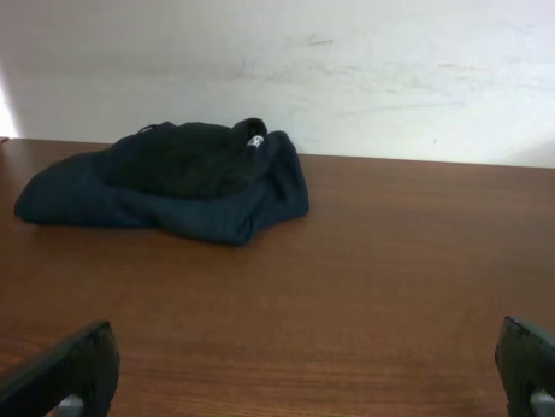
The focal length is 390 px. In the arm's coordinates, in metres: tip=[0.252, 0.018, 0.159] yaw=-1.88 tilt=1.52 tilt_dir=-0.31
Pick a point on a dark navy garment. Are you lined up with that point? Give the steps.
Dark navy garment: at (66, 198)
Where the gripper would land if it went straight down: below the picture
Error right in the picture ≈ -0.255 m
Error up in the picture ≈ 0.291 m
Picture right, in the arm's axes = (cos(yaw), sin(yaw)) = (cos(-1.88), sin(-1.88)) = (-0.304, -0.953)
Picture up, in the arm's axes = (-sin(yaw), cos(yaw)) = (0.953, -0.304)
Move = error right × picture right + error up × picture up = -0.255 × (-0.304, -0.953) + 0.291 × (0.953, -0.304) = (0.355, 0.155) m
Target = tip + move = (0.252, 0.018) + (0.355, 0.155) = (0.607, 0.173) m
Length of the move = √(0.355² + 0.155²) = 0.387 m
Lined up (within 0.02 m)? 0.387 ≥ 0.02, so no
